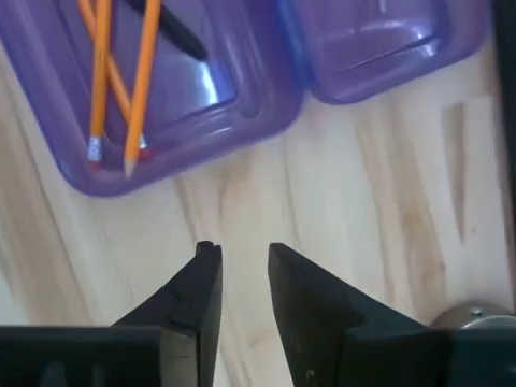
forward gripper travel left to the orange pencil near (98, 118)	0.11 m
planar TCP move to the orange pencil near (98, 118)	left 0.08 m and up 0.03 m
